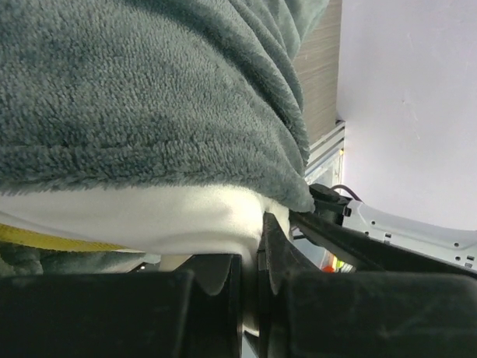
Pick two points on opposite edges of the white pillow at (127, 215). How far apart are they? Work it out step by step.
Real size ~ 6.7 cm
Edges: (11, 195), (259, 238)
Size in pixels = sqrt((259 - 11)**2 + (238 - 195)**2) = 252 px
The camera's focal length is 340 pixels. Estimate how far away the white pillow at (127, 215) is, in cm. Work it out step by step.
Distance from the camera = focal length * real size / size in pixels = 340 * 6.7 / 252 = 9.0 cm
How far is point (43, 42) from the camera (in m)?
0.08
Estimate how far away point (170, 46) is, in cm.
10.2
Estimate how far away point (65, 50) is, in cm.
8.5
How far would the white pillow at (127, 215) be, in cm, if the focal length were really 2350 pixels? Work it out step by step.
Distance from the camera = focal length * real size / size in pixels = 2350 * 6.7 / 252 = 62.5 cm
